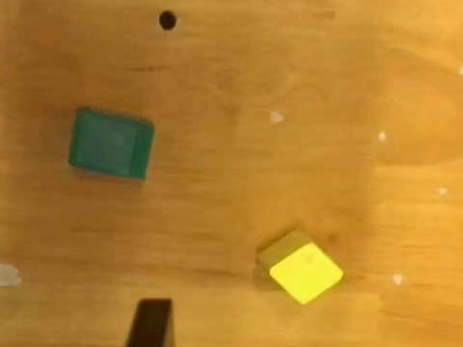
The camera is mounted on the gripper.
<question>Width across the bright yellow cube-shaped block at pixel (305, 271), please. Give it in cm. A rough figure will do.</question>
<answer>4</answer>
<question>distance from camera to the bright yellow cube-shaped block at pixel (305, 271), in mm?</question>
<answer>374</answer>
